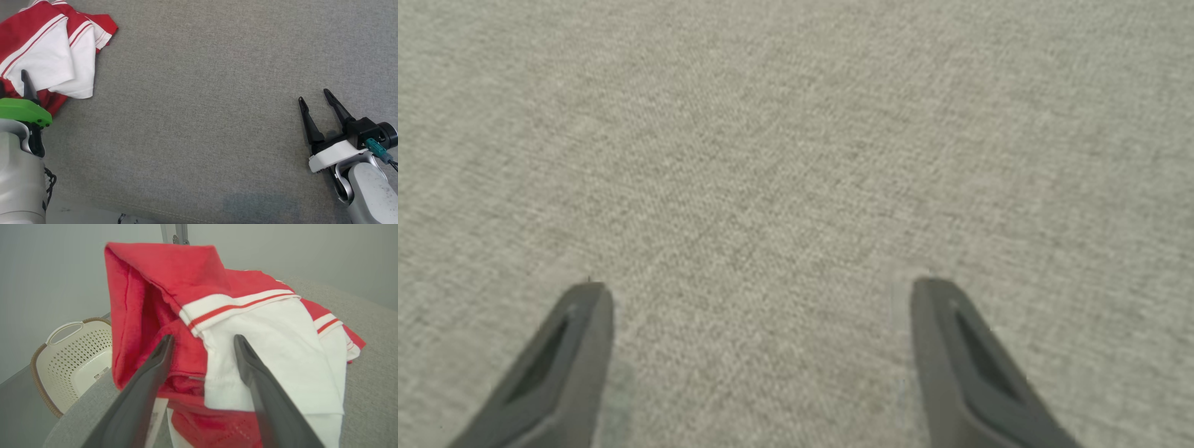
Range to the surface at column 634, row 246?
13.1 cm
Tell me the depth offset from the surface at column 671, row 349 to the surface at column 1062, row 127.
4.2 cm
quick check: the surface at column 729, row 17 or the surface at column 658, row 414 closer to cam?
The surface at column 658, row 414
Please determine whether the surface at column 749, row 42 is closer to the camera than the surface at column 876, row 444. (Y/N)
N
So how far is the surface at column 876, row 444 from the surface at column 658, row 414?
3.1 cm
